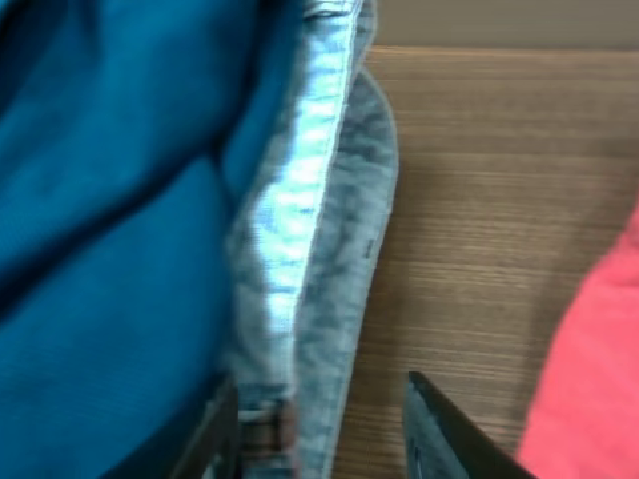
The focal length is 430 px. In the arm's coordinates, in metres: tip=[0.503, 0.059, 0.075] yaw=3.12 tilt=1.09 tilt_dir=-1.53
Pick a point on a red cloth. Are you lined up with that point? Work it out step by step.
Red cloth: at (638, 414)
Where the gripper would land if lowered vertically: (349, 460)
Error right in the image: about 0.104 m
Error up in the image: about 0.011 m
Image right, in the arm's axes = (cos(yaw), sin(yaw)) = (cos(3.12), sin(3.12)) = (-1.000, 0.022)
Image up, in the arm's axes = (-sin(yaw), cos(yaw)) = (-0.022, -1.000)
Move = error right * image right + error up * image up = 0.104 * (-1.000, 0.022) + 0.011 * (-0.022, -1.000) = (-0.104, -0.009) m
Goal = tip + move = (0.503, 0.059) + (-0.104, -0.009) = (0.399, 0.050) m
Distance to move = sqrt((-0.104)^2 + (-0.009)^2) = 0.104 m
Lined up (within 0.02 m)? 0.104 >= 0.02, so no
